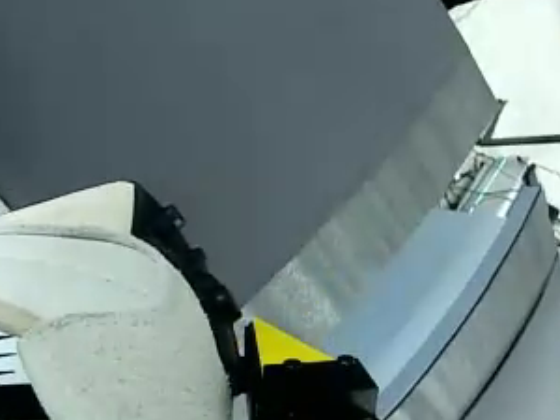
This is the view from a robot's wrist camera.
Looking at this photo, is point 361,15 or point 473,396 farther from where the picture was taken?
point 473,396

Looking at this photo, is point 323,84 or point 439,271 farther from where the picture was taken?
point 439,271

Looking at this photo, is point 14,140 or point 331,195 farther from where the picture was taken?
point 331,195

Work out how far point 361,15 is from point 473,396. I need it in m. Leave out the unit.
0.779

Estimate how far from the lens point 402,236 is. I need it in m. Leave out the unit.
0.552

